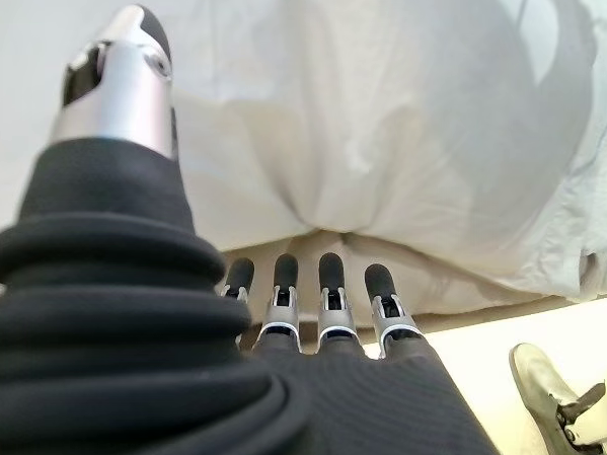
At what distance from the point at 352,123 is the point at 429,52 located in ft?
0.230

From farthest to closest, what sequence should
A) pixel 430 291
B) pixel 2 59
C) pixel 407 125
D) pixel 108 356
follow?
pixel 430 291
pixel 407 125
pixel 2 59
pixel 108 356

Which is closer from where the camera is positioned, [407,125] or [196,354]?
[196,354]

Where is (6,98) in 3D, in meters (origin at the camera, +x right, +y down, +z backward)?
(-0.172, -0.075, -0.160)

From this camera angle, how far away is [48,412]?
0.040 metres

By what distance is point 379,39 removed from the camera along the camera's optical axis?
20.4 centimetres

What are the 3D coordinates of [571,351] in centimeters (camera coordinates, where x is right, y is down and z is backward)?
(41.4, 19.2, -48.9)

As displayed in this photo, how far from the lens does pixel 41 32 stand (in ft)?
0.515

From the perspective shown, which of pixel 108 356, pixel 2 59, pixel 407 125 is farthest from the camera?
pixel 407 125

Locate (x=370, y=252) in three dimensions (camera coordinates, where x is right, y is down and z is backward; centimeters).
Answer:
(6.4, 2.5, -29.5)

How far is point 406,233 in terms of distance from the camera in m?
0.283

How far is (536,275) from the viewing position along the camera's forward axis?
0.357 metres

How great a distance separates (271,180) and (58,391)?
182 mm

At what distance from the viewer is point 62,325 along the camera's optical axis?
0.140ft

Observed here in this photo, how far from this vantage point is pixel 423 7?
207 mm

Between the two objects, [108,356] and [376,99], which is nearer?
[108,356]

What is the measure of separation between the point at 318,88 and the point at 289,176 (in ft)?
0.198

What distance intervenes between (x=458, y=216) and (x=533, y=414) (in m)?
0.377

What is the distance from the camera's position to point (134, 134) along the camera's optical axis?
0.064m

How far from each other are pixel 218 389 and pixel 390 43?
22.7 cm

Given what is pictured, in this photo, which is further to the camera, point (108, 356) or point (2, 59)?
point (2, 59)

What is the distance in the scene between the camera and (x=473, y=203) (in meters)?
0.279

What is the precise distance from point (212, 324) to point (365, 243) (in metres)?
0.245
